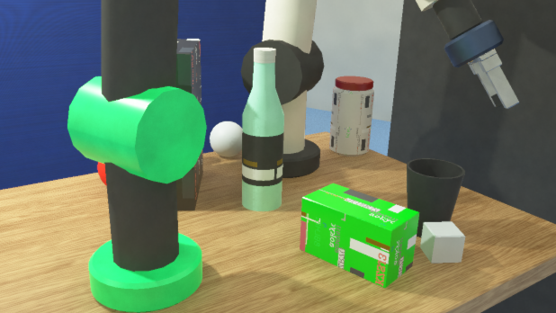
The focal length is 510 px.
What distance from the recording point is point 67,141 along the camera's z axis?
43.01 inches

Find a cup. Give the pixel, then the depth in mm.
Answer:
(433, 190), 653 mm

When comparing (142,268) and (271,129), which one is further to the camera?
(271,129)

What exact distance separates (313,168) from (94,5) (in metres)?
0.56

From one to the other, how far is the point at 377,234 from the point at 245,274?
0.520 feet

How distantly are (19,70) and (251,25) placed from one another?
1.744ft

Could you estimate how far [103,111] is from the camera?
0.48m

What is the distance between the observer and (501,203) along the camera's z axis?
80.2cm

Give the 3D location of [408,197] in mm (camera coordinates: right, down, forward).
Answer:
(176, 55, 687)

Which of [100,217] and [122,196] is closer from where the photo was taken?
[122,196]

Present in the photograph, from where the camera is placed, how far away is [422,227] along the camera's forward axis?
0.68 metres

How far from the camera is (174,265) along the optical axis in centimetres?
54.2

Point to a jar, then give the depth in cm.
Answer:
(351, 115), 95.7 cm

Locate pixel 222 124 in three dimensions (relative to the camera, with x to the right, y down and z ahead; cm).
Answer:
(-10.1, -5.9, 94.3)

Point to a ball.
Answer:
[227, 138]

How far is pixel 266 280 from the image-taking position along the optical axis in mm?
584

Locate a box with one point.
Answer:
(359, 233)

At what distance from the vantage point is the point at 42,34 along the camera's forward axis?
1.01 meters

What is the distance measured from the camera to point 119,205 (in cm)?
50.9

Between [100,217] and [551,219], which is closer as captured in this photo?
[100,217]

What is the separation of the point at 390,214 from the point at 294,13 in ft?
1.25
